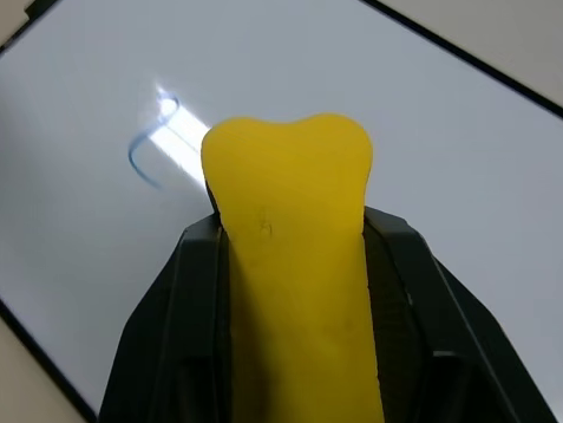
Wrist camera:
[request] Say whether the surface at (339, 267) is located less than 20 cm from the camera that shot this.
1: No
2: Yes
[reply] 2
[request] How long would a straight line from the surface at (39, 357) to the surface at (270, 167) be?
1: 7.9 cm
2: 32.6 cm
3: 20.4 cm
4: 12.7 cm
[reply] 4
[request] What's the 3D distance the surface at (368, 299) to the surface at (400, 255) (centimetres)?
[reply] 1.3 cm
